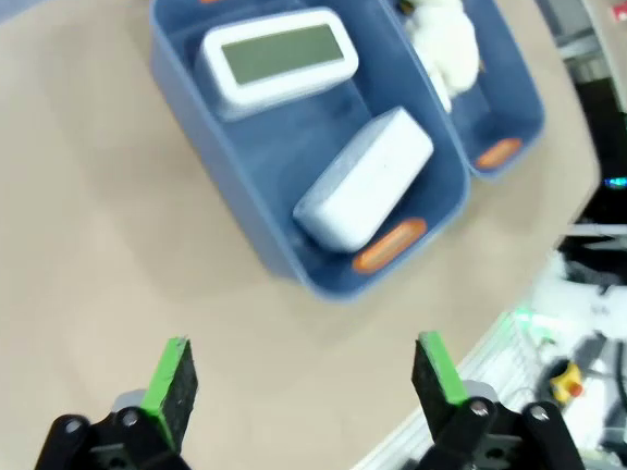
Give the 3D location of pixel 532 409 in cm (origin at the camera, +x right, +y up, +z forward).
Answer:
(6.2, -4.8, 9.1)

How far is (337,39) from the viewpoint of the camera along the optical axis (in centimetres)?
33.0

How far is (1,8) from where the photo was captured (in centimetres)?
82.8

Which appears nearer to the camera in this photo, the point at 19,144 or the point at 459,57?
the point at 19,144

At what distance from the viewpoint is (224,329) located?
1.125ft

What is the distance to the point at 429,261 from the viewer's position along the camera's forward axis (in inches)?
18.04

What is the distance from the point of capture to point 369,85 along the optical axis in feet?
1.264

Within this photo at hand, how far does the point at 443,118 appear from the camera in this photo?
339 millimetres

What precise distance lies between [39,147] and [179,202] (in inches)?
5.26

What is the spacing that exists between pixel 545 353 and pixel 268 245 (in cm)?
81.1

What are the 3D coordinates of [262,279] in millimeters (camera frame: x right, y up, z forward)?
(-47, -41, 360)

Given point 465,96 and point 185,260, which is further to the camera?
point 465,96

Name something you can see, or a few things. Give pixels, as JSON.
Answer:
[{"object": "basket", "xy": [203, 136]}]

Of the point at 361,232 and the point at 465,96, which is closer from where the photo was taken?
the point at 361,232

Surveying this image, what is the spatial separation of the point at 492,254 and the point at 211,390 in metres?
0.407

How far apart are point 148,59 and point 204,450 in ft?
1.209

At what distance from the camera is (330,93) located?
15.25 inches

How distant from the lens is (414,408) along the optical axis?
17.73 inches
